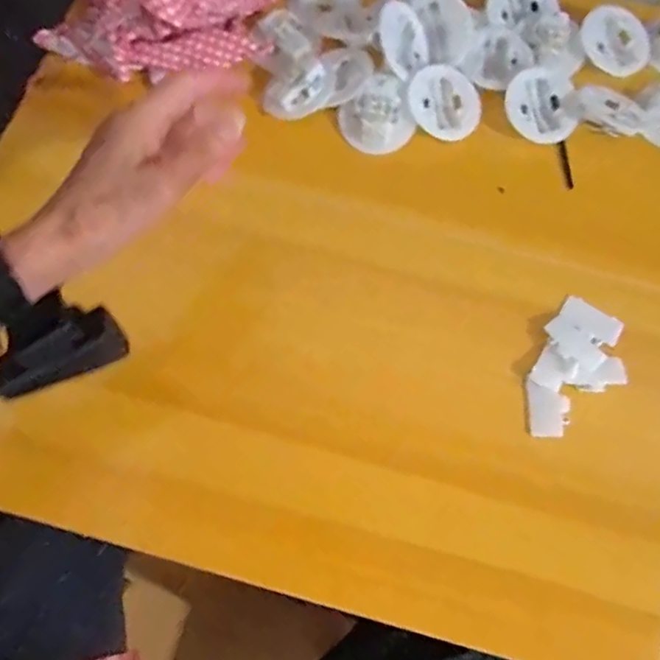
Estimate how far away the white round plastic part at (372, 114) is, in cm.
45.8
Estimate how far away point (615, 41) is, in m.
0.479
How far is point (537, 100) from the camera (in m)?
0.464
